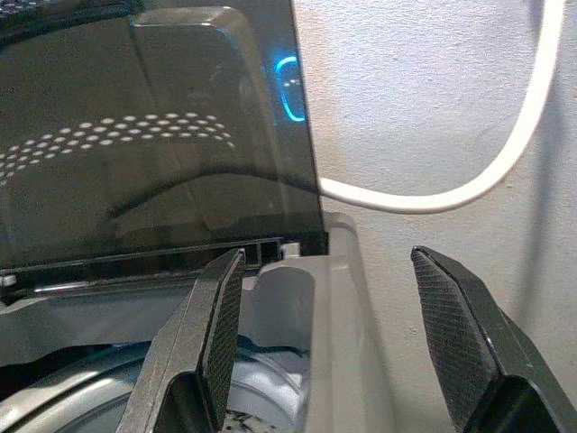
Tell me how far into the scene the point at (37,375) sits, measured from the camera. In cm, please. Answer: Approx. 44.4 cm.
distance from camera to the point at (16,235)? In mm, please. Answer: Approx. 415 mm.
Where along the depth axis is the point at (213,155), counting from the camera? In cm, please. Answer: Approx. 36.0 cm.
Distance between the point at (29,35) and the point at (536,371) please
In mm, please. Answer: Approx. 436 mm.
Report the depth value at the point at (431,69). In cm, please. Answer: Approx. 46.2 cm.
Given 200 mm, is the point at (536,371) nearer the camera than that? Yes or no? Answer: Yes.
